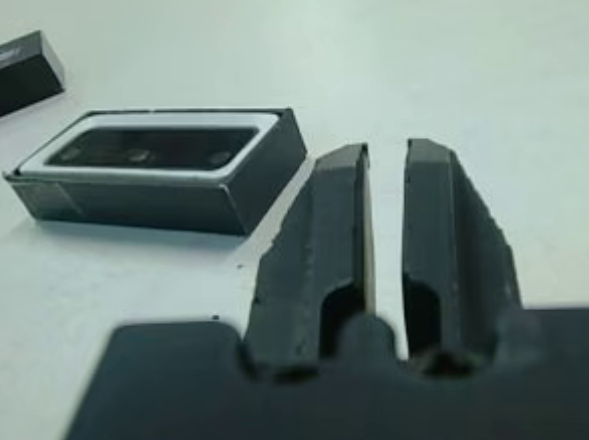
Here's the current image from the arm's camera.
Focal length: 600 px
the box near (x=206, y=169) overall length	11.4 cm
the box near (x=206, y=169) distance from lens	20.1 cm
